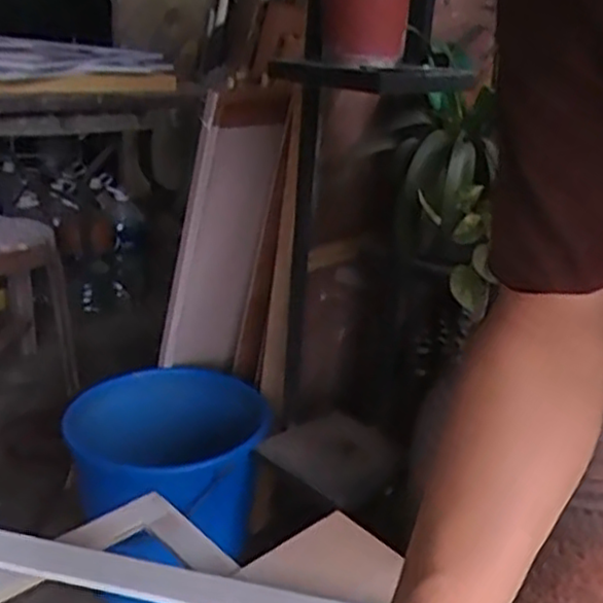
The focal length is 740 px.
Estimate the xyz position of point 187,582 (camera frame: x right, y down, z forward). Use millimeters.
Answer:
(-110, 272, 722)

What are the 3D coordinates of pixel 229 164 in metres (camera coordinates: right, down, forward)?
(-0.124, -0.238, 1.280)

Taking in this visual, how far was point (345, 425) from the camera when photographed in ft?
4.144

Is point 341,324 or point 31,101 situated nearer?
point 341,324

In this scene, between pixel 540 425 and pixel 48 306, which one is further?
pixel 48 306

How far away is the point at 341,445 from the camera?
123.2 cm

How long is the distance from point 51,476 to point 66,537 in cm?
103.6

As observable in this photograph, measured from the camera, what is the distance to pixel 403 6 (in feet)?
3.089

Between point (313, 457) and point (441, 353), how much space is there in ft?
0.996

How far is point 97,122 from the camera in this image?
7.256 ft

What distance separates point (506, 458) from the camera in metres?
0.386

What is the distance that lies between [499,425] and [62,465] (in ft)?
5.281

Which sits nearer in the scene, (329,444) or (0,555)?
(0,555)

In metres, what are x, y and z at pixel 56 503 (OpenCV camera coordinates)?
(-0.525, 0.433, 1.594)

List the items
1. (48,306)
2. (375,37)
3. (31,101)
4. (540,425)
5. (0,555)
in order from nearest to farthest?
1. (540,425)
2. (0,555)
3. (375,37)
4. (31,101)
5. (48,306)

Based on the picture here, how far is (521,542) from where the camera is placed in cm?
37.2

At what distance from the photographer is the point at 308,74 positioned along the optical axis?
3.568 ft

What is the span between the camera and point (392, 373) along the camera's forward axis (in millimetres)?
1491

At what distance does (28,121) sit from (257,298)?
1.017 m

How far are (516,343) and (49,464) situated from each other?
1598 mm

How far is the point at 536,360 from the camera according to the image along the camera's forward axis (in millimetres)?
410

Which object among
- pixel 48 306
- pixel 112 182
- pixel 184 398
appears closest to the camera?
pixel 184 398

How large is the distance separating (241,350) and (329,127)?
48.1 cm
